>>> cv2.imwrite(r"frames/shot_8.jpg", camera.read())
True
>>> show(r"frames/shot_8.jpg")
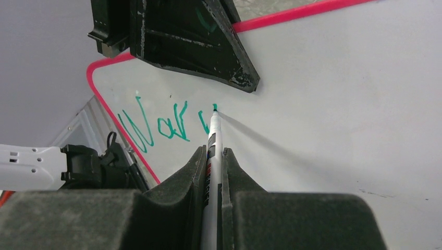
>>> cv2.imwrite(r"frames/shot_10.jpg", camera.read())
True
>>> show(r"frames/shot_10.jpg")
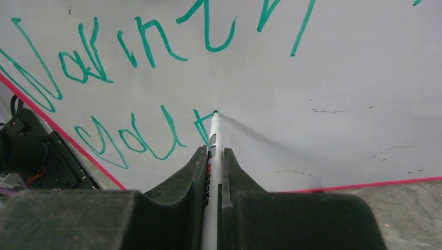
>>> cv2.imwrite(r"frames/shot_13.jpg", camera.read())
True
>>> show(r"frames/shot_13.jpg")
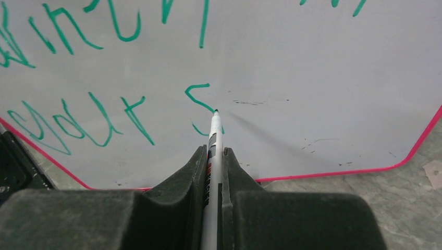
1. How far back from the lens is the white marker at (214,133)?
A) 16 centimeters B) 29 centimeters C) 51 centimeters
A
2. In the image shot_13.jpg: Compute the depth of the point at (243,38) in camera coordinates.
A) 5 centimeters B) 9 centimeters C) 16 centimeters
C
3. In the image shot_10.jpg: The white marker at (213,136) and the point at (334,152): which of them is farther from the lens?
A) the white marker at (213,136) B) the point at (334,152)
B
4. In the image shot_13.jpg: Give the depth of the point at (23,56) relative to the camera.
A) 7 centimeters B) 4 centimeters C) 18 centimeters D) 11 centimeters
C
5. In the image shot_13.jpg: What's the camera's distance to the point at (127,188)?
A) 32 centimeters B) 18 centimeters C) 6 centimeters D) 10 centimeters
A
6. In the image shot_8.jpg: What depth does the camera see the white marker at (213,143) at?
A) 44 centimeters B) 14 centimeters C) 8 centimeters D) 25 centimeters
B
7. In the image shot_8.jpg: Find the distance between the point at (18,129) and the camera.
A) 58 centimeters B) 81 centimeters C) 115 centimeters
A
